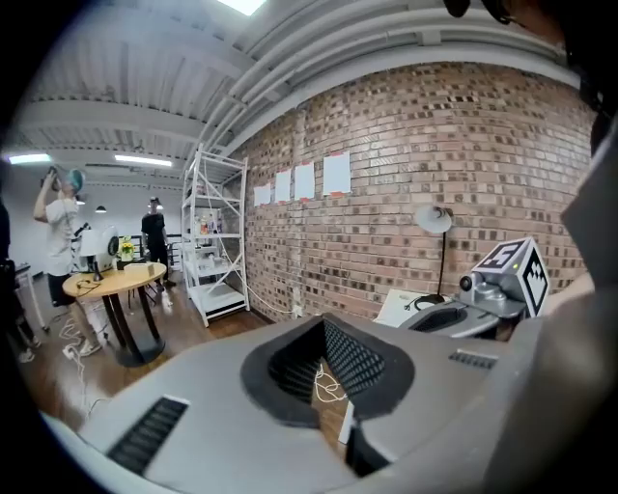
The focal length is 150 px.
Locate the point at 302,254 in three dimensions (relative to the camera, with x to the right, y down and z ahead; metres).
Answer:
(-0.129, 0.100, 1.129)

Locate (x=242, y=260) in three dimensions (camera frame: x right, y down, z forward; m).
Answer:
(-0.905, 0.232, 1.598)

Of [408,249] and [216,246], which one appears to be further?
[216,246]

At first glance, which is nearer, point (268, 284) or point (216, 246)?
point (268, 284)

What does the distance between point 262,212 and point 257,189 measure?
0.948 ft

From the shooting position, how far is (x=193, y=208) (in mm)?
1117

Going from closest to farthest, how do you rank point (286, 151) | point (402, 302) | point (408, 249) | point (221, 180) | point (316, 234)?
1. point (402, 302)
2. point (408, 249)
3. point (316, 234)
4. point (286, 151)
5. point (221, 180)

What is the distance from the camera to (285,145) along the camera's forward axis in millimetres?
1206

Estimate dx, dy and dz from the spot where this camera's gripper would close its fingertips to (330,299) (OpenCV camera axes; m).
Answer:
(0.075, 0.366, 0.892)

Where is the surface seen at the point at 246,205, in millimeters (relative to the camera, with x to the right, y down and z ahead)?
(-856, -421, 1587)

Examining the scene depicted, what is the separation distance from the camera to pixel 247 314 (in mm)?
1575

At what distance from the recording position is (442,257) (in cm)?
56.4

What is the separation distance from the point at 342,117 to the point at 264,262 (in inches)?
57.49

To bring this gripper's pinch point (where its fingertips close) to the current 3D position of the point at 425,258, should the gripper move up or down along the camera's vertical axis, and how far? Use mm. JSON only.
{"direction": "down", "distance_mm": 35}

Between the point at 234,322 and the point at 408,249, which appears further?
the point at 234,322

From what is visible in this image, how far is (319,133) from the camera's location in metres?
0.99

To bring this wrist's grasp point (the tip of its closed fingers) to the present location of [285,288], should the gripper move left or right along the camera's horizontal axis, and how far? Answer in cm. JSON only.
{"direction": "left", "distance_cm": 31.5}

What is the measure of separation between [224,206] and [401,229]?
2.24m

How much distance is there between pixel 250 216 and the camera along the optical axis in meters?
1.54

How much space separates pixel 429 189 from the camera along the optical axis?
0.64 m

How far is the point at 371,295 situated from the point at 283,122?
5.723 ft

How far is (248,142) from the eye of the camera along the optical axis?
159.7 cm

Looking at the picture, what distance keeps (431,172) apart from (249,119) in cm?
235.0

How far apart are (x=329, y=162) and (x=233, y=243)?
5.309 feet

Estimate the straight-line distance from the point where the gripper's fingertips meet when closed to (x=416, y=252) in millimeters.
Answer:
776

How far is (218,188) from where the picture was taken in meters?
1.99

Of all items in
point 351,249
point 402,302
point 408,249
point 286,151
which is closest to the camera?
point 402,302
